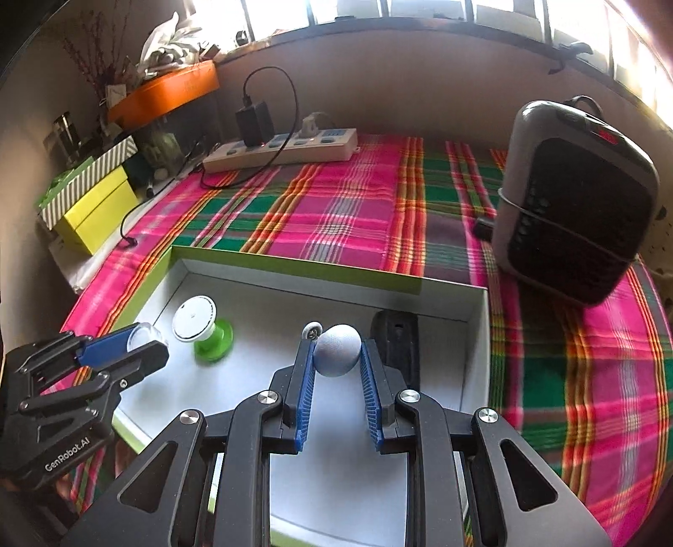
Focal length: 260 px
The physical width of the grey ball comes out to 2 centimetres.
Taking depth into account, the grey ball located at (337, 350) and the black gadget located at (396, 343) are 4 centimetres apart.
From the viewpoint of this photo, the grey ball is 11 centimetres away.
